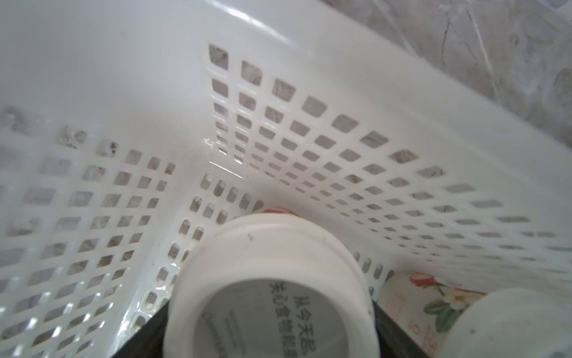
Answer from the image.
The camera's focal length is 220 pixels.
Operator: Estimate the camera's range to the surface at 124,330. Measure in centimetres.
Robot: The camera is 13.5 centimetres from the surface at 124,330.
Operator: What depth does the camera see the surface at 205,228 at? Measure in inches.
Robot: The surface at 205,228 sits about 5.5 inches away.
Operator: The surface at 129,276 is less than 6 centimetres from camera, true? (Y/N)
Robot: N
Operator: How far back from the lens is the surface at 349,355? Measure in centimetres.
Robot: It's roughly 7.0 centimetres from the lens.
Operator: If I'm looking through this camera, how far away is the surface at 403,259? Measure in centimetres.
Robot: 15.8 centimetres from the camera.
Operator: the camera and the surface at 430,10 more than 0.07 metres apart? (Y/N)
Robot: Y
